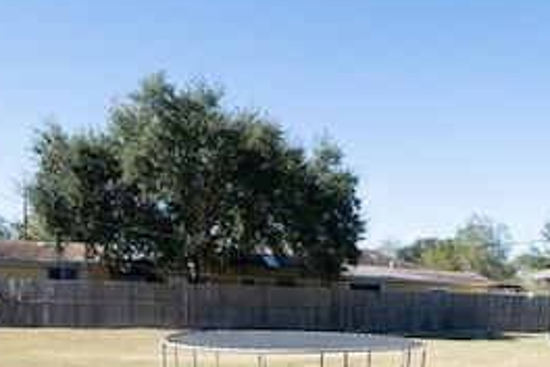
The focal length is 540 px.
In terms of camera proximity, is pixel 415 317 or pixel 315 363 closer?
pixel 315 363

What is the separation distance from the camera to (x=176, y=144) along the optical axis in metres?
19.5

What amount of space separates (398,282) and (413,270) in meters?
2.67

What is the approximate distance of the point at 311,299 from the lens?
19.4 meters

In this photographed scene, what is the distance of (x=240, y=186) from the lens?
19.4 meters

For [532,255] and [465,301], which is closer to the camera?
[465,301]

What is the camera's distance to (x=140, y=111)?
2040 cm

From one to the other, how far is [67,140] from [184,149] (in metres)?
4.58

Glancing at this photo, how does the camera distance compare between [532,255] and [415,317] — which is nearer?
[415,317]

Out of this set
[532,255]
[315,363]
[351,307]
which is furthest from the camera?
[532,255]

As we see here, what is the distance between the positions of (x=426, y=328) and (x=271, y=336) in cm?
1302

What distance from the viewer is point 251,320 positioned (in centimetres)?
1916

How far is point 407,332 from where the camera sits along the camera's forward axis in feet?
63.8

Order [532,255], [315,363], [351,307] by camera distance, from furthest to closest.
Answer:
[532,255]
[351,307]
[315,363]

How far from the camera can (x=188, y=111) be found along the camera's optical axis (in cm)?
2017

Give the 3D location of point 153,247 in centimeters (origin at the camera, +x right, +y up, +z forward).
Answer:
(-458, -264, 2227)

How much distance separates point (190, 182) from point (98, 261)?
7.81 m

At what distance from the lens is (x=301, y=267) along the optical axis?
25.4m

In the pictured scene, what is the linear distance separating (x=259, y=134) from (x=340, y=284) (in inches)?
364

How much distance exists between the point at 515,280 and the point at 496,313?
2958 cm

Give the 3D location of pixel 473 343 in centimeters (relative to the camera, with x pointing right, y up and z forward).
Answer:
(632, -502, 1594)

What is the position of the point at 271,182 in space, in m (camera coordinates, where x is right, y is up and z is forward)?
(0.02, -0.07, 19.85)

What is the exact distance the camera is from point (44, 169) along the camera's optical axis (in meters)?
21.4
